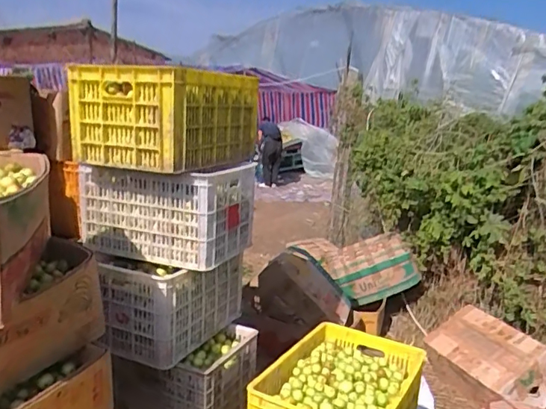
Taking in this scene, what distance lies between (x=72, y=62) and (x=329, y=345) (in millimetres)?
1241

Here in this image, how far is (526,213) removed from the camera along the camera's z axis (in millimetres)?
2640

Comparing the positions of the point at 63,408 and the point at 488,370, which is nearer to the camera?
the point at 63,408

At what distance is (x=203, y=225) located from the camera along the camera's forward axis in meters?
1.414

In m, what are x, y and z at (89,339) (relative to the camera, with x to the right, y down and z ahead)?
(-0.440, 0.323, 1.206)

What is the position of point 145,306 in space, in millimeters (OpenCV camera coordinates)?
(-366, 292, 1440)

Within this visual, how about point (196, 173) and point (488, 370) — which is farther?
point (488, 370)

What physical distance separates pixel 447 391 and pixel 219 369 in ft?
5.149

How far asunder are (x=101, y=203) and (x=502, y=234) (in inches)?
83.81

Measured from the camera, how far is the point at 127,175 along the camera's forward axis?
149.3 centimetres

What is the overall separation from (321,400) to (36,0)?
1440 mm

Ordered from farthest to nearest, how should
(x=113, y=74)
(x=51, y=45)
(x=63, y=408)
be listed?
(x=51, y=45) > (x=113, y=74) > (x=63, y=408)

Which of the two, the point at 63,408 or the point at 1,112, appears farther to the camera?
the point at 1,112

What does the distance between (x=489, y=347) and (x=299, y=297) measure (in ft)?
3.206

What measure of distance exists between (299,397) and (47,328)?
769 millimetres

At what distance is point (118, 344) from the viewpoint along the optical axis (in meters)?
1.494

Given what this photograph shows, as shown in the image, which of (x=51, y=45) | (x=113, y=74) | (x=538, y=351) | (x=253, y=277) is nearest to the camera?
(x=113, y=74)

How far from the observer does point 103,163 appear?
4.756ft

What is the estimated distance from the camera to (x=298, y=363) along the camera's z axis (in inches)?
64.30

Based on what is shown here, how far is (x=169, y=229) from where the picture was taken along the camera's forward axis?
1.466 meters

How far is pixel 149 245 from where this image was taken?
4.943 feet

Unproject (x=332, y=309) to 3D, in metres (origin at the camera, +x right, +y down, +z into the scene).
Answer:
(0.325, 0.571, 2.735)

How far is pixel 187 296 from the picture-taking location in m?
1.504
